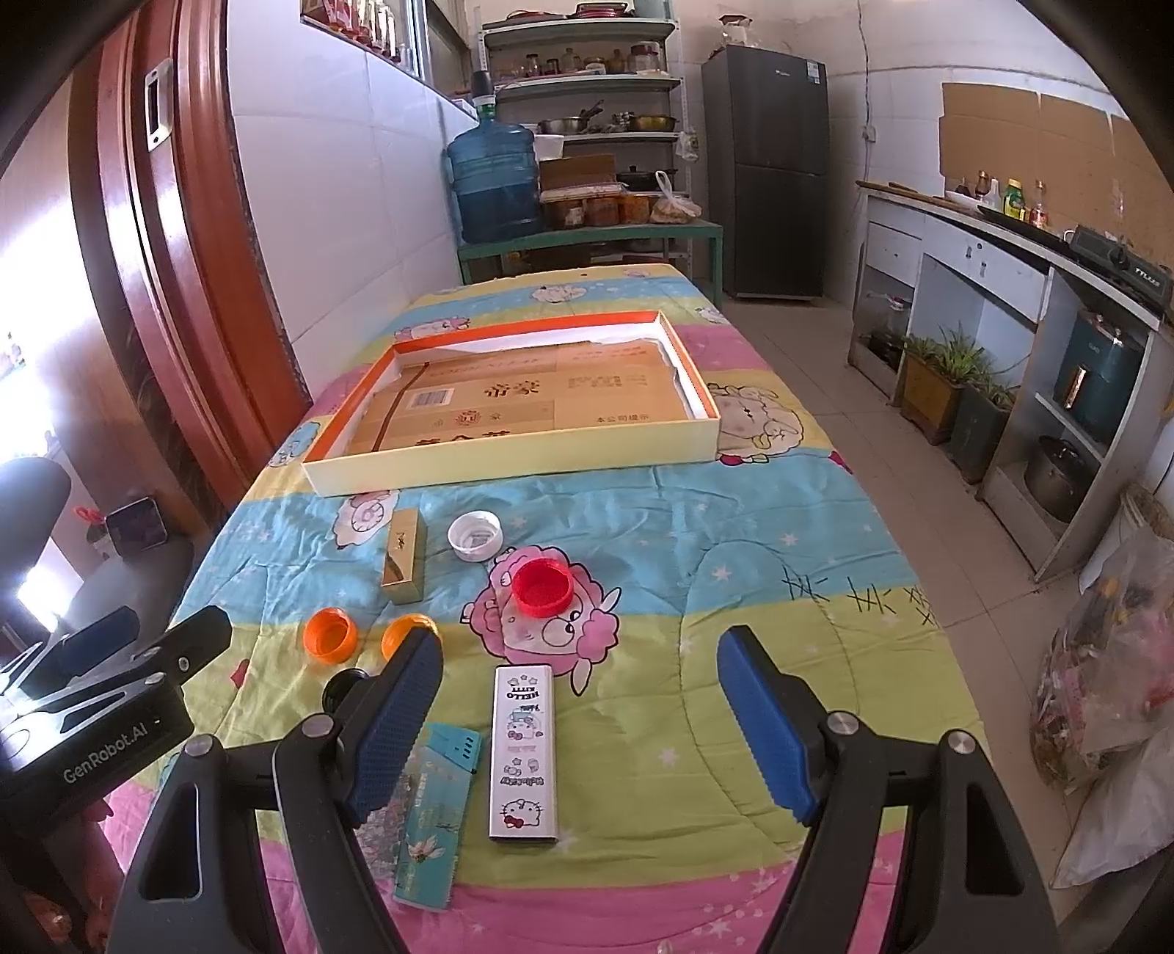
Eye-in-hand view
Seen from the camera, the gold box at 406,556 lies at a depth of 23.5 centimetres.
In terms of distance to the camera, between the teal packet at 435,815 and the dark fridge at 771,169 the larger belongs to the dark fridge.
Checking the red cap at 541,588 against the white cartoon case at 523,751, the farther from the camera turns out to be the red cap.
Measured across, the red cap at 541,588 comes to 3.1 centimetres.
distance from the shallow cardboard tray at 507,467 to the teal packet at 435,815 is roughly 21.4 centimetres
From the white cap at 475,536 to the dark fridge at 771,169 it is 241.3 centimetres.
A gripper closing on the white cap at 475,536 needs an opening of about 3.2 centimetres.
